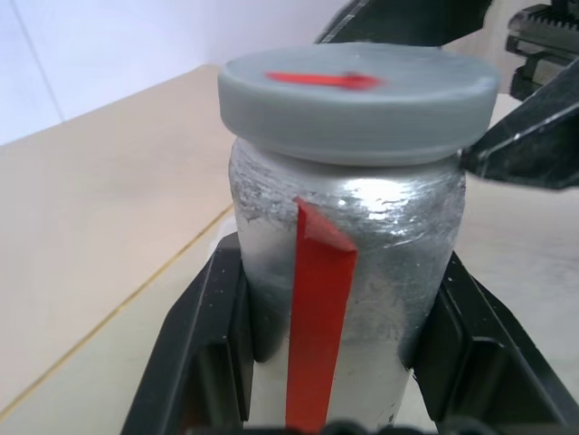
Guess how far the jar at pixel (362, 237) is from the lens. [millimeters] Just the number.
=> 55
How far does the camera sit from the point at (411, 235), in millimeters? Just the number.
=> 56
Along the viewing direction, how far away is the point at (258, 308), in millimeters? Just the number.
=> 70
depth of the point at (454, 412)
[millimeters] Just the number.
=> 66
The jar at pixel (362, 237) to the point at (258, 308), how far, in millimeters? Just the number.
=> 27
